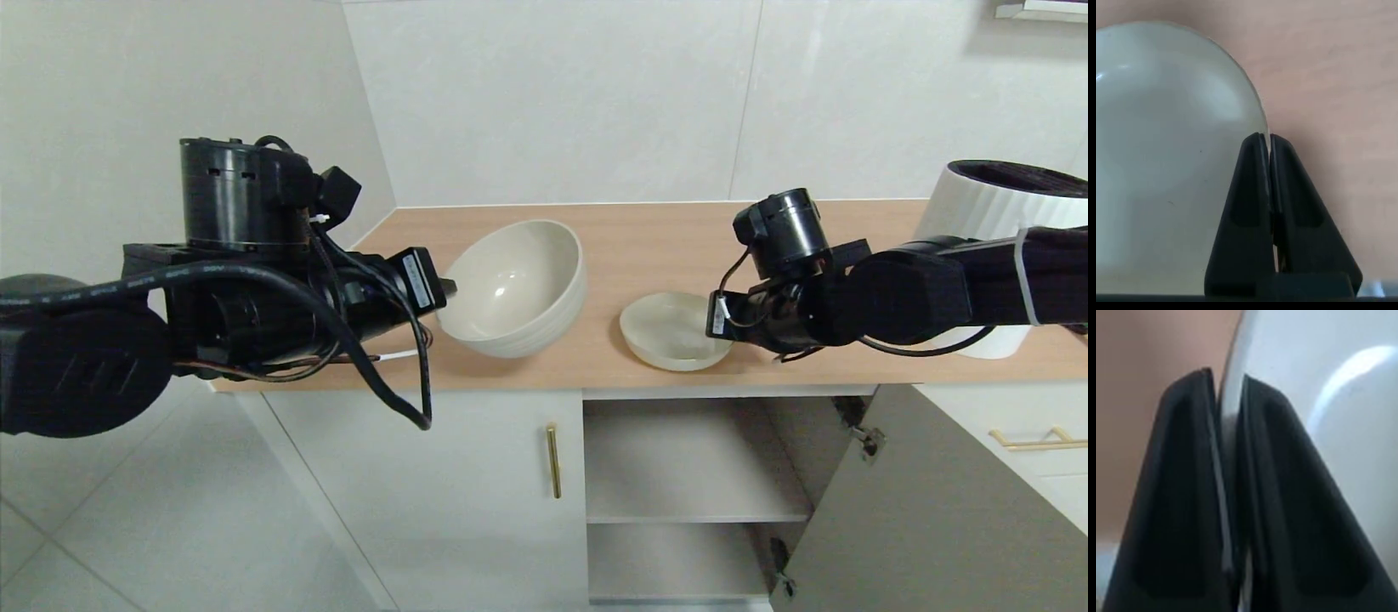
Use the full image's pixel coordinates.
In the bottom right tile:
* **more distant: the point at (1263, 505) or the point at (1335, 319):** the point at (1335, 319)
* **the point at (1107, 355) range from camera:** 222 millimeters
* **the point at (1275, 424) depth:** 97 millimeters
* **the point at (1275, 347) camera depth:** 137 millimeters
* **the point at (1196, 329) observed depth:** 251 millimeters
